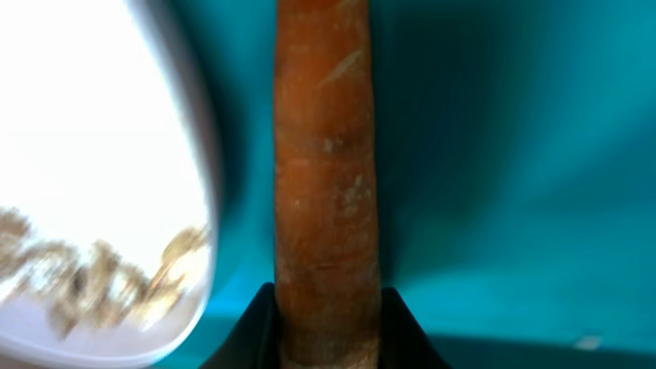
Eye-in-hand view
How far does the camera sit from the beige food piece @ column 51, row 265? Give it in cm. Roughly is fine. about 12 cm
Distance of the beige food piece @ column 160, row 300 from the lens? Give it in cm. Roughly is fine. about 11 cm
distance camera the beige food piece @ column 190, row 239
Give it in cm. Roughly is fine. about 10 cm
